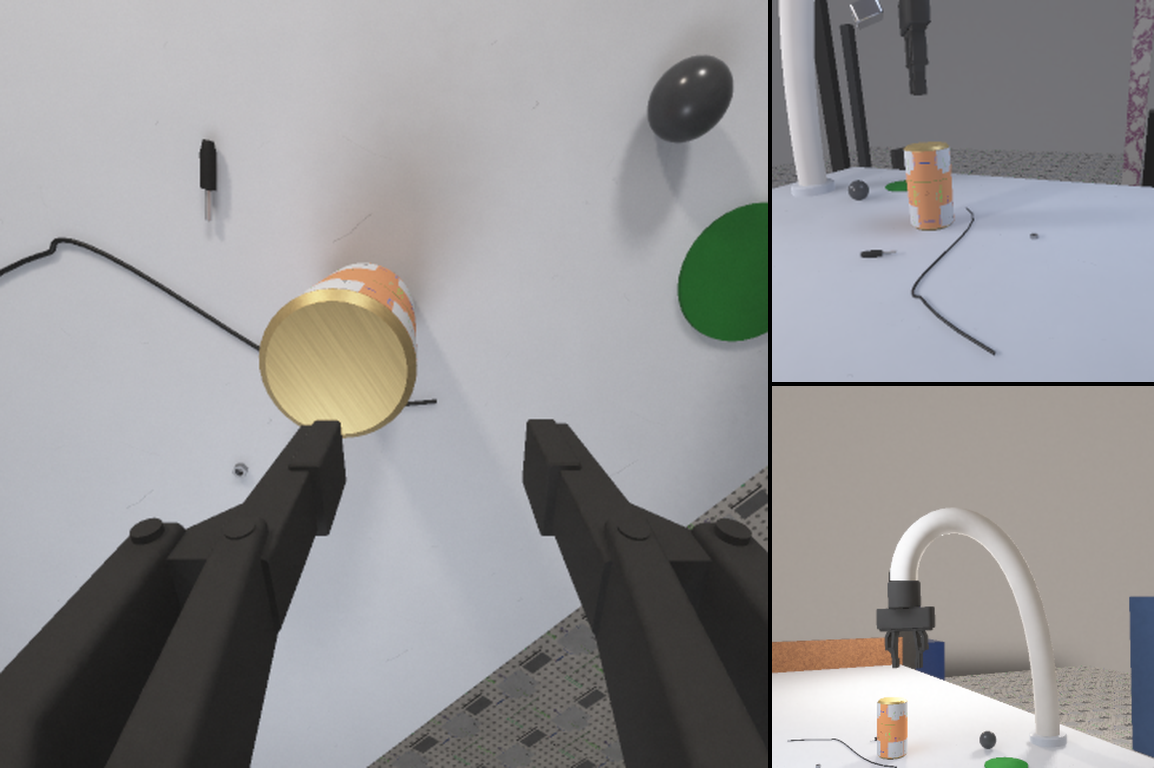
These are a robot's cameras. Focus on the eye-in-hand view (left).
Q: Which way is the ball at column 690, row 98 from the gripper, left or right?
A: Should be right.
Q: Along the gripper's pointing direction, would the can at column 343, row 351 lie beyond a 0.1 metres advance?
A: No.
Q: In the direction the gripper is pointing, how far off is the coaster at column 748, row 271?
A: Estimated 19.8 centimetres.
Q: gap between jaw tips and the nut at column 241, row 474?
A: 26.7 centimetres, roughly.
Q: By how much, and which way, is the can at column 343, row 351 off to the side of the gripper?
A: Estimate: 3.6 centimetres to the left.
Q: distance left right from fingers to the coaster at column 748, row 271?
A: Maybe 20.8 centimetres to the right.
